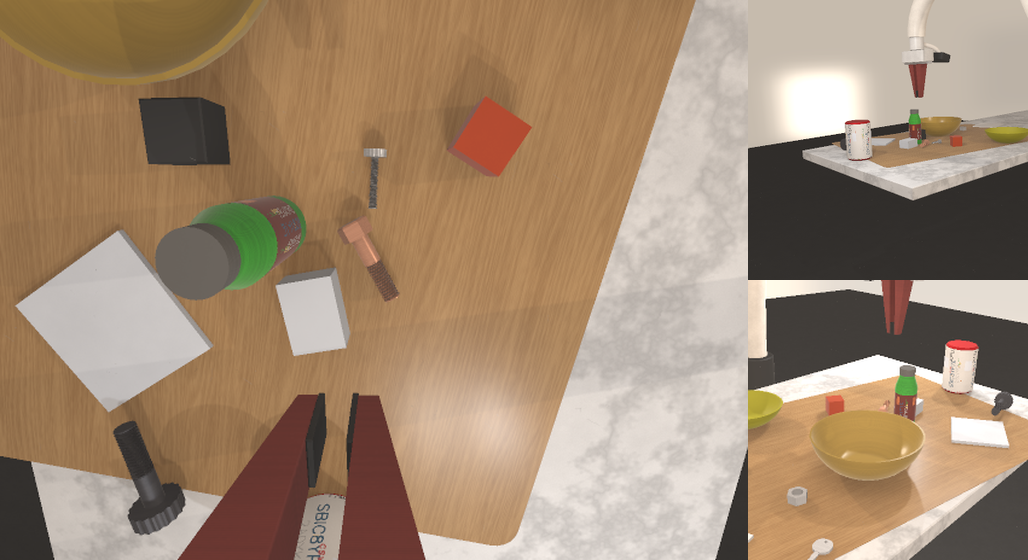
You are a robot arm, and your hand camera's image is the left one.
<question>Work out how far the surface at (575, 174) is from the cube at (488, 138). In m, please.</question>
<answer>0.073 meters</answer>
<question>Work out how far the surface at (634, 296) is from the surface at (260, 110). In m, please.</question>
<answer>0.278 meters</answer>
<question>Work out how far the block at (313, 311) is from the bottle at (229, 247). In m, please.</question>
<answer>0.104 meters</answer>
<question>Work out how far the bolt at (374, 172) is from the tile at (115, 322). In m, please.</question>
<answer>0.215 meters</answer>
